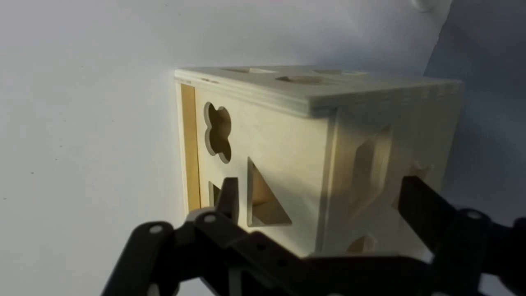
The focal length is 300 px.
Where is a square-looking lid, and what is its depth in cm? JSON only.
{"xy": [302, 91], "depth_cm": 13.5}
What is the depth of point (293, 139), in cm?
14.4
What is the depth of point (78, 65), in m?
0.181
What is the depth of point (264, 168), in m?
0.166
